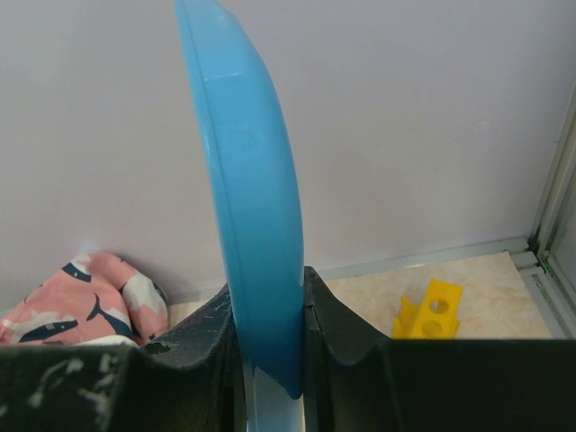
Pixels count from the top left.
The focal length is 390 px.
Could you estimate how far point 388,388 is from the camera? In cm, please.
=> 3.2 cm
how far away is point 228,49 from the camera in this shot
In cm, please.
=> 9.4 cm
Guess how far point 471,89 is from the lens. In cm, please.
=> 44.6 cm
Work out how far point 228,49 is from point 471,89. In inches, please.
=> 17.0 in
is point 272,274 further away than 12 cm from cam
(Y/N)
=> N
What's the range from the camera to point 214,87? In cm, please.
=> 8.9 cm
